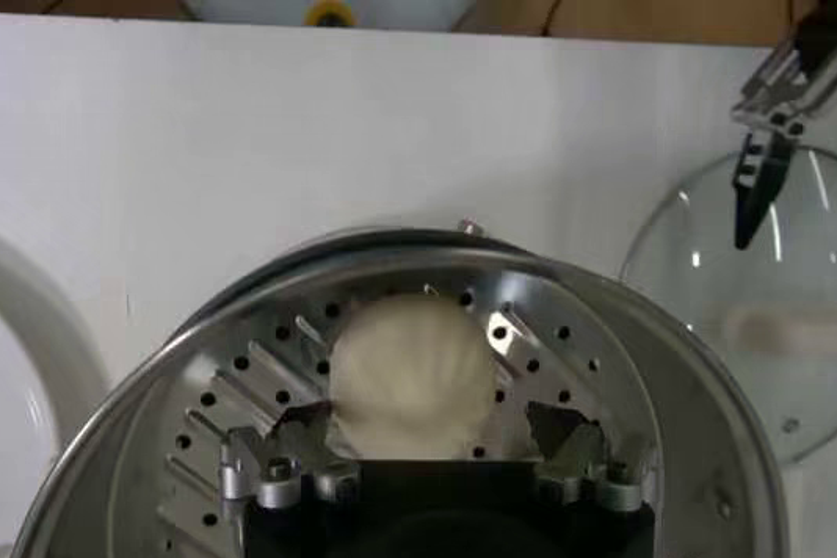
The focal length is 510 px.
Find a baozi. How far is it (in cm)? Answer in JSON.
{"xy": [409, 376], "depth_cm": 20.5}
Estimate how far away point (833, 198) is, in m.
0.43
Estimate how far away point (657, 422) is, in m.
0.27
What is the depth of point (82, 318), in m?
0.35
